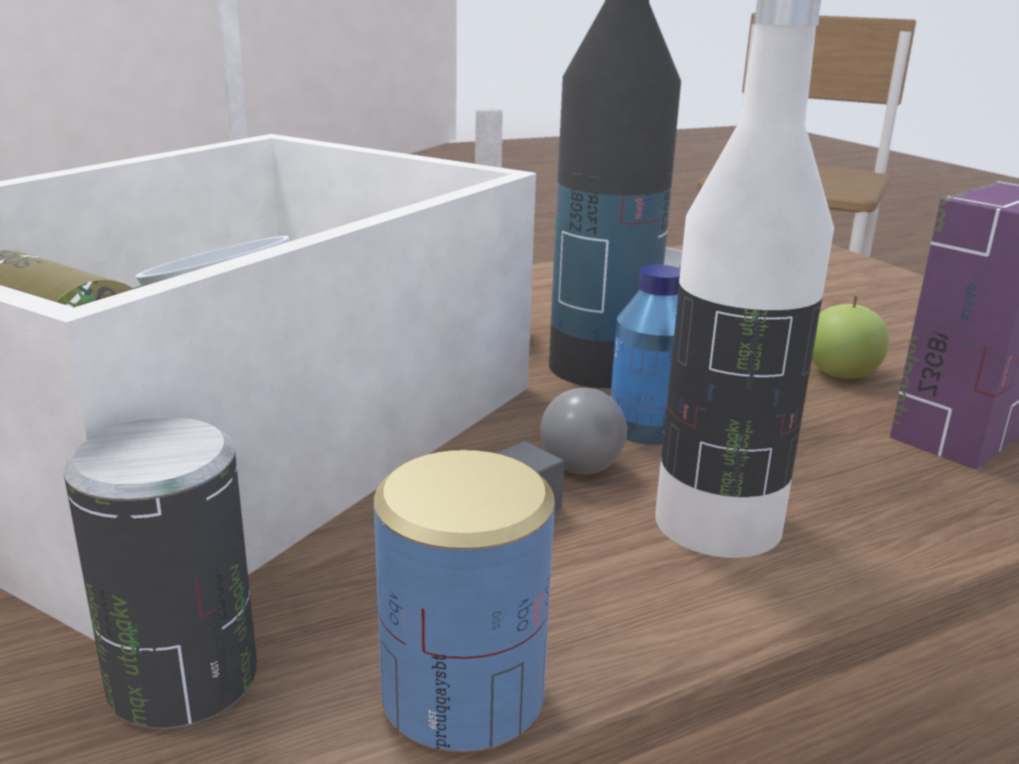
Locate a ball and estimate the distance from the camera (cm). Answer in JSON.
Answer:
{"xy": [584, 430], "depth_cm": 58.9}

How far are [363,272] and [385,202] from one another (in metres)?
0.224

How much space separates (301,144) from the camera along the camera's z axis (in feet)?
2.524

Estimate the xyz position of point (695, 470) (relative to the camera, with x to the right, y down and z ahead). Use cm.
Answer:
(10.4, 5.0, 52.5)

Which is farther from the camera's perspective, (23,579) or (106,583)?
(23,579)

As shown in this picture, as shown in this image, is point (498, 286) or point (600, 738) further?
point (498, 286)

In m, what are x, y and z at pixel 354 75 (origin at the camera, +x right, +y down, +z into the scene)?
(-0.746, -1.473, 4.522)

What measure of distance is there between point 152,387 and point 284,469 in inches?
4.31

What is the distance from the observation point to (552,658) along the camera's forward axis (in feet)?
1.494

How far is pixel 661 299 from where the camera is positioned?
0.633m

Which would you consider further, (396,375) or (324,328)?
(396,375)

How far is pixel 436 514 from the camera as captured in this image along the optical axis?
36.6 cm

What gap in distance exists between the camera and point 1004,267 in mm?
593

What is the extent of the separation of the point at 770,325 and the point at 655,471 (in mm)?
176

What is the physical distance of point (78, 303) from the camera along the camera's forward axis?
1.587 feet

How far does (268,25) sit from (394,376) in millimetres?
3756

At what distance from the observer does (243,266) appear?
455 mm

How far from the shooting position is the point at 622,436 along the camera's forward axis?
602 mm
